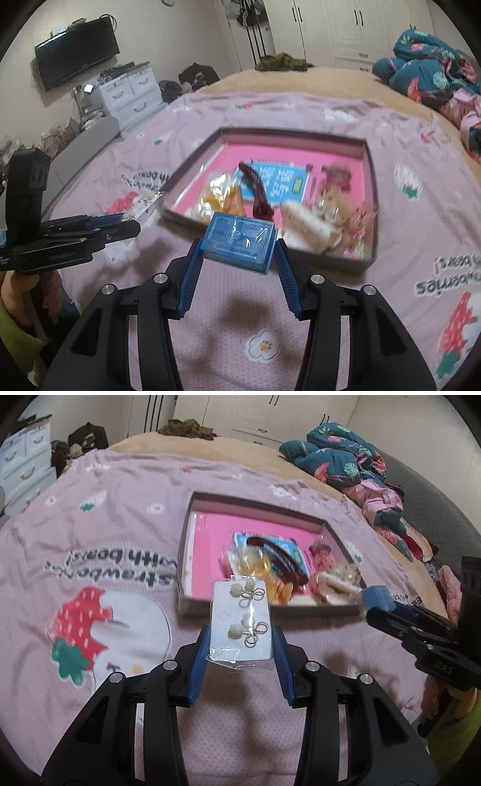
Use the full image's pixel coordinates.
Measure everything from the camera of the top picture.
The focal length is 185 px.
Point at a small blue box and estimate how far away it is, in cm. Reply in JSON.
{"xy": [239, 242], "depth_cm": 10.7}
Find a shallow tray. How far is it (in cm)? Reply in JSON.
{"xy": [369, 169], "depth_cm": 23.0}
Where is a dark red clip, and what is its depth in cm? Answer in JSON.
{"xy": [259, 198], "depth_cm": 23.1}
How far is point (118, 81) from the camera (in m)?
0.995
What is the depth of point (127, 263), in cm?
22.6
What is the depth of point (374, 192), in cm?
19.2
